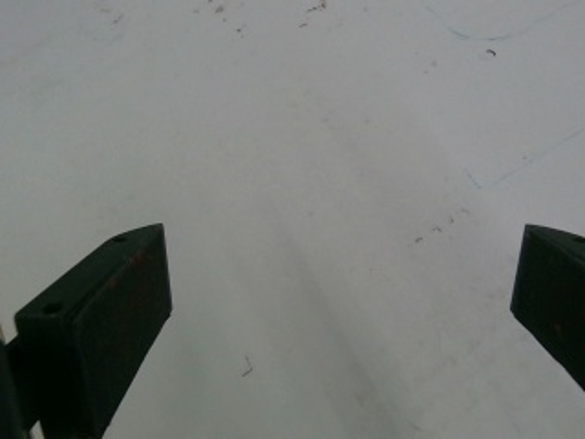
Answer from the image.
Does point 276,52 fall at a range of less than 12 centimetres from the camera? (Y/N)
N.
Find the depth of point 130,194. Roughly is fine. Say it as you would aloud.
Twenty-two centimetres.
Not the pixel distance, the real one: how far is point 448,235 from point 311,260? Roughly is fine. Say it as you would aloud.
Seven centimetres.
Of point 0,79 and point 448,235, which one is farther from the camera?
Point 0,79.
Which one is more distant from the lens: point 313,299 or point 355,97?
Point 355,97.
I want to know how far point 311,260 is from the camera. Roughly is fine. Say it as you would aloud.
Twenty centimetres.
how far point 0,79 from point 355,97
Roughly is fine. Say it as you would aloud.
Twenty-two centimetres.
